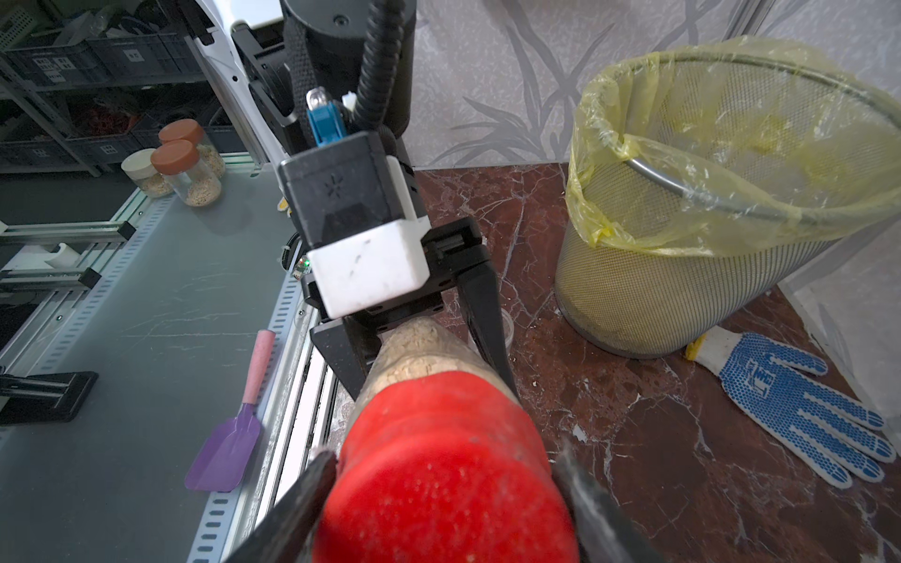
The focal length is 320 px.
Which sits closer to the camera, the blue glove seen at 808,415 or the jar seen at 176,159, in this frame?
the blue glove
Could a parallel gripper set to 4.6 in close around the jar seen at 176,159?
yes
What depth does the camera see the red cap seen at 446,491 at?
about 6.3 cm
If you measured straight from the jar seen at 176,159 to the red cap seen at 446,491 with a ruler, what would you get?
about 83.7 cm
